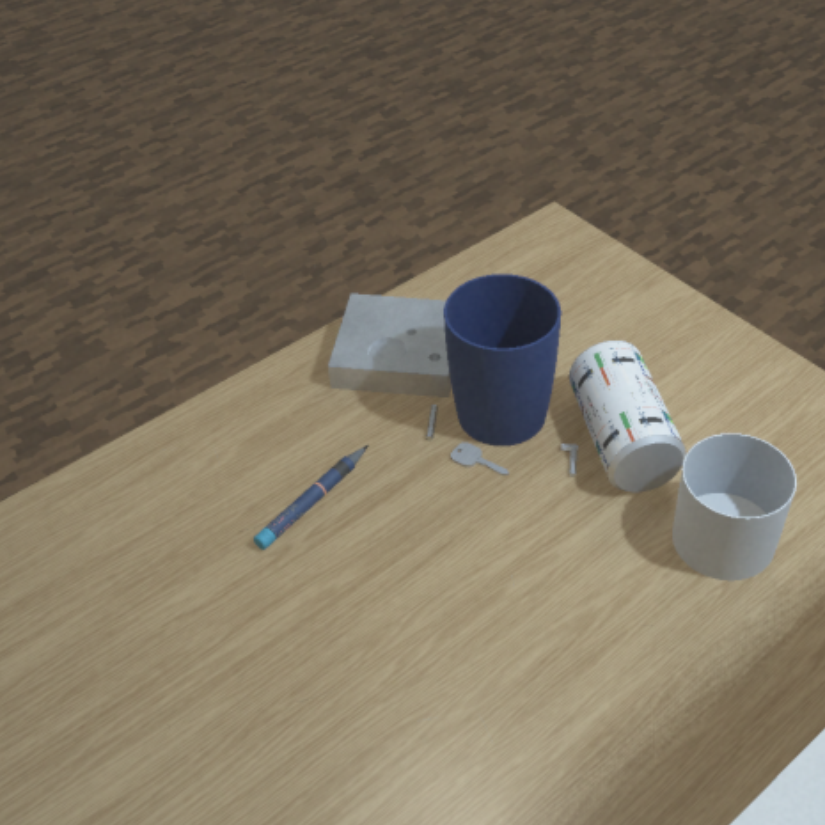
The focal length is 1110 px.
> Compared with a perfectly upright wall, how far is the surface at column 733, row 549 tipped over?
Around 1°
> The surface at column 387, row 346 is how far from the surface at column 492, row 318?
Around 0.11 metres
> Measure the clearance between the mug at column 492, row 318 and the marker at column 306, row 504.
Around 0.08 metres
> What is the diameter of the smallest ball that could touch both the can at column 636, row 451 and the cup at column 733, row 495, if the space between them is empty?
Around 0.02 metres
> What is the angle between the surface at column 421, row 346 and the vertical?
Around 89°
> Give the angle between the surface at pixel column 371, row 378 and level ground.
Around 88°
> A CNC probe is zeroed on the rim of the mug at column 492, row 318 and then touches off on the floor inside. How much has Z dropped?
Around 0.11 metres
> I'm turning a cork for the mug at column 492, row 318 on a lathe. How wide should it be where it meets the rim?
Around 0.09 metres
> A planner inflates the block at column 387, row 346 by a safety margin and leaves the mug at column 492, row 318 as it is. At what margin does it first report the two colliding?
Around 0.01 metres
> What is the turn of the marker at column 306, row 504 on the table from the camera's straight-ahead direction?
Around 42°
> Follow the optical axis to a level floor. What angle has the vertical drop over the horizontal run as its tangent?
Around 45°
